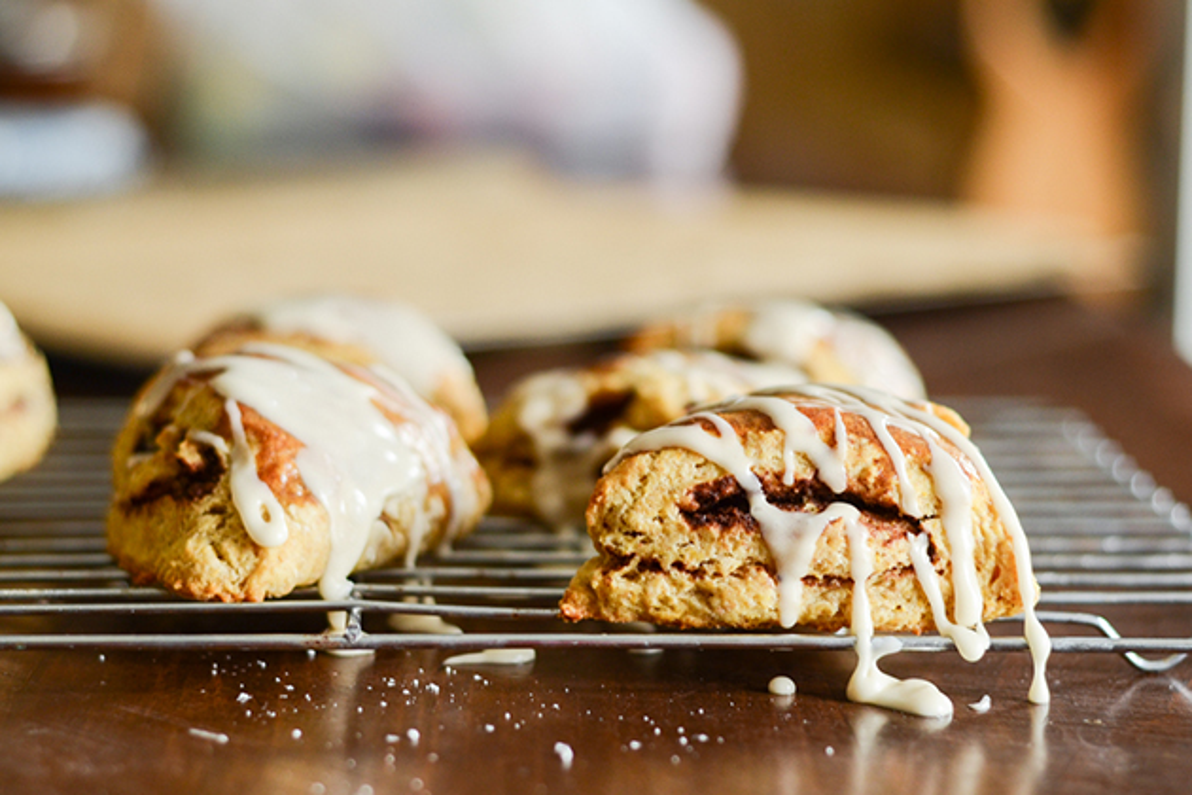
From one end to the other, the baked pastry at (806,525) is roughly 8.5 centimetres.
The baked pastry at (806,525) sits 36.9 centimetres from the camera.
